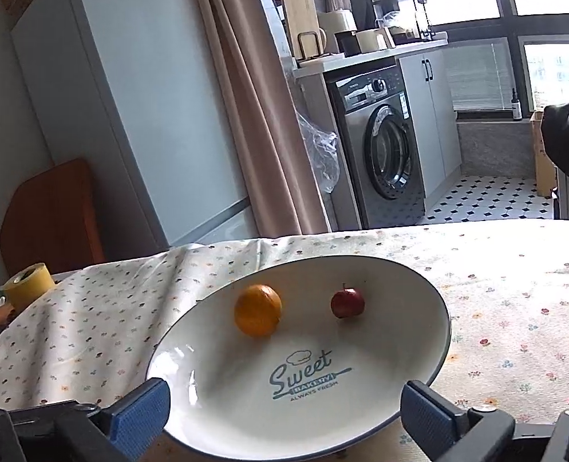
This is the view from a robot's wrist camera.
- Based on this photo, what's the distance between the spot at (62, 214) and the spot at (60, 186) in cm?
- 9.5 centimeters
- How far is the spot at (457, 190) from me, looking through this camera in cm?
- Approximately 241.0 centimeters.
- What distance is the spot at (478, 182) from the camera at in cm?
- I'd say 243.3 centimeters.
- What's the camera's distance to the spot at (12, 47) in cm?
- It's 115.6 centimeters away.
